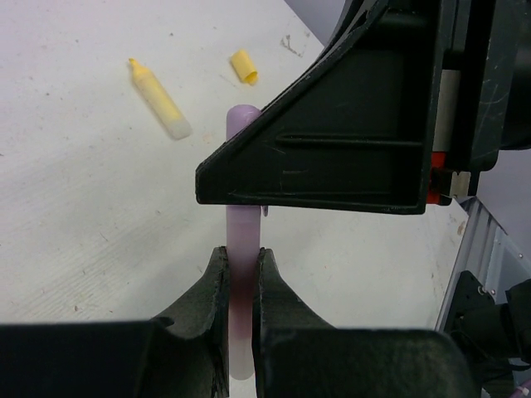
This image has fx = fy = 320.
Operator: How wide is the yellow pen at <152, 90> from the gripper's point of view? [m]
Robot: 0.022 m
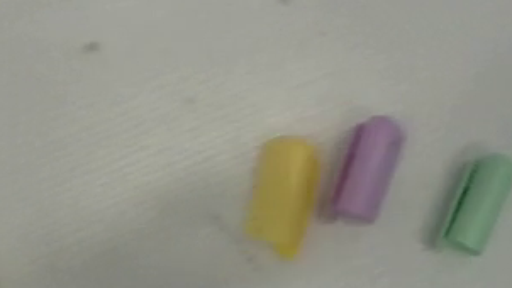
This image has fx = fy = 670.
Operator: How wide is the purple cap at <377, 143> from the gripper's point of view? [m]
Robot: 0.019 m
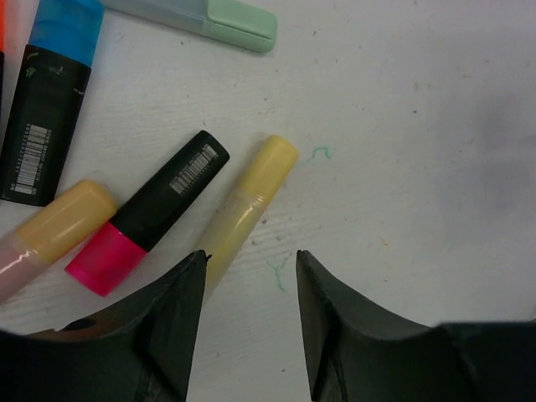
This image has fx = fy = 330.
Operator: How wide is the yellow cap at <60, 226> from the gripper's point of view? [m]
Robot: 0.023 m
